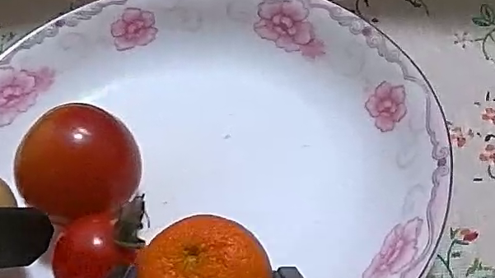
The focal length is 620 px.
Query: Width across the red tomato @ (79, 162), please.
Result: 4.2 centimeters
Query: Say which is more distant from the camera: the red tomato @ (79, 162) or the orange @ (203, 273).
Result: The red tomato
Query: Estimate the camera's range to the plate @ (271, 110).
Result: 23.5 centimeters
